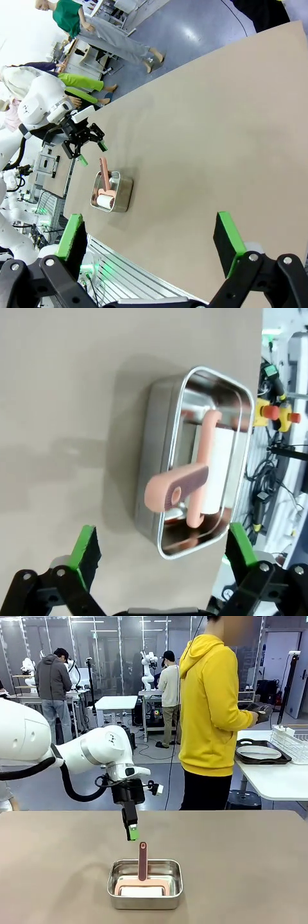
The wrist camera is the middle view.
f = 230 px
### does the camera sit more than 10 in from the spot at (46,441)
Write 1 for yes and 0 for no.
0

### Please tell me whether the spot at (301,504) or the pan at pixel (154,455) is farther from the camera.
The spot at (301,504), by depth.

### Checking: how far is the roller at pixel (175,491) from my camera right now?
It's roughly 15.3 cm from the lens.

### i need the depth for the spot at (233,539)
Close to 11.9 cm.

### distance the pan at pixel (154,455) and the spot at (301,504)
I get 126.2 cm.

